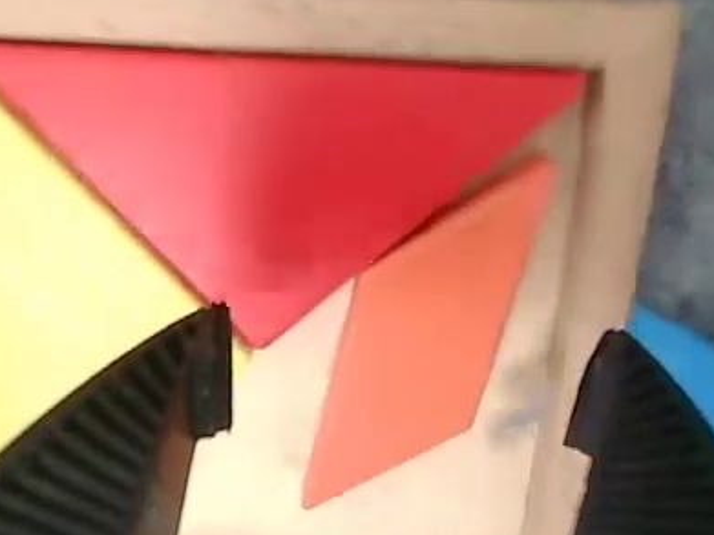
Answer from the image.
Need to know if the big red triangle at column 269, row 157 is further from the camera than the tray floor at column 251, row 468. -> no
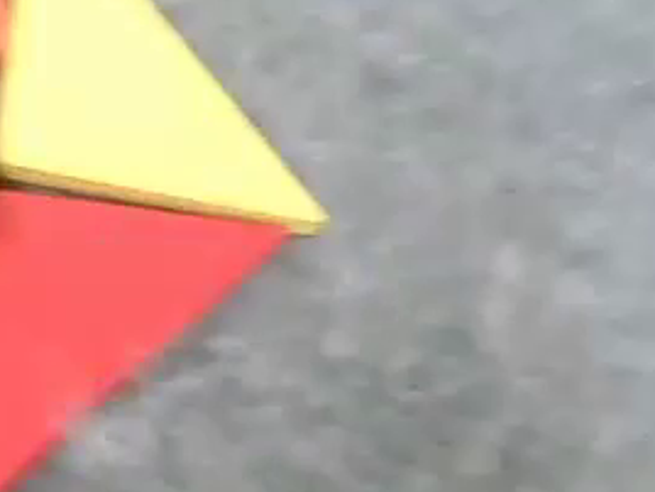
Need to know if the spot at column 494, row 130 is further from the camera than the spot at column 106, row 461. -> yes
